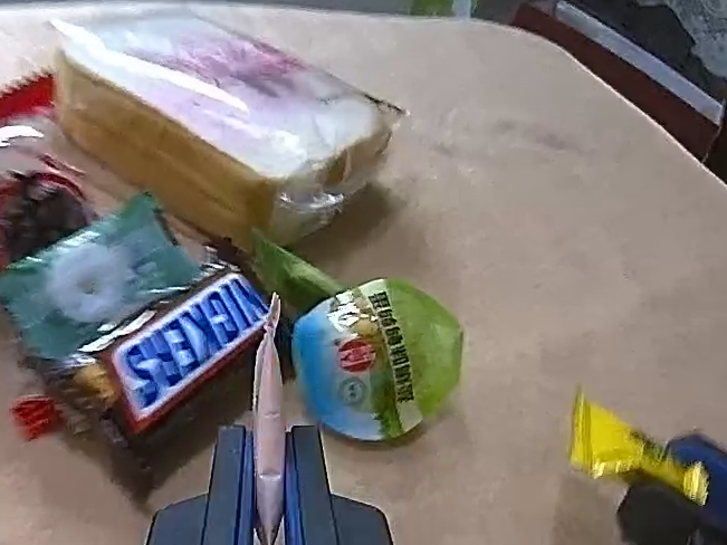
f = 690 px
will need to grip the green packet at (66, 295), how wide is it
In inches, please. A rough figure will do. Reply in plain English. The true width of the green packet at (66, 295) is 1 in.
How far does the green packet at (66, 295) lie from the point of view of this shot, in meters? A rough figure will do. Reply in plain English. From the viewpoint of this photo, the green packet at (66, 295) is 0.15 m away.
